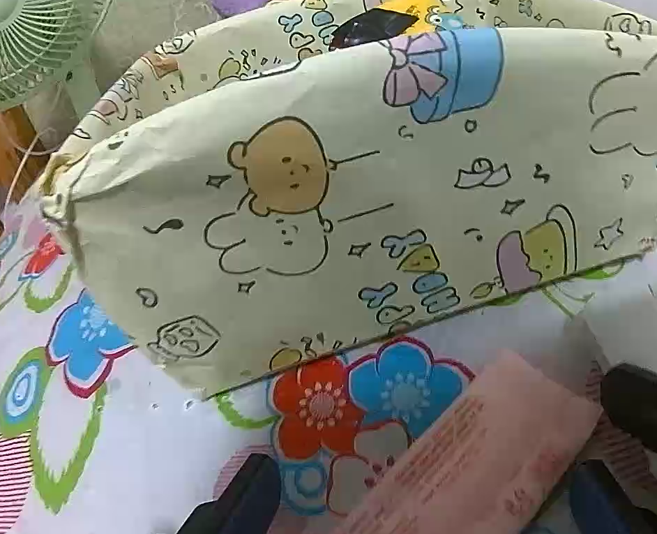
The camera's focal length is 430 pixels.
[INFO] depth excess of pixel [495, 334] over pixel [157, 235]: 2 inches
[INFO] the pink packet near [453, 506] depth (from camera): 4 inches
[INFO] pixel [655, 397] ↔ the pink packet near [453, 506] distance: 2 inches
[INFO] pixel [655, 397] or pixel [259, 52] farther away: Pixel [259, 52]
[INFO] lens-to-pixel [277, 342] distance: 5 inches
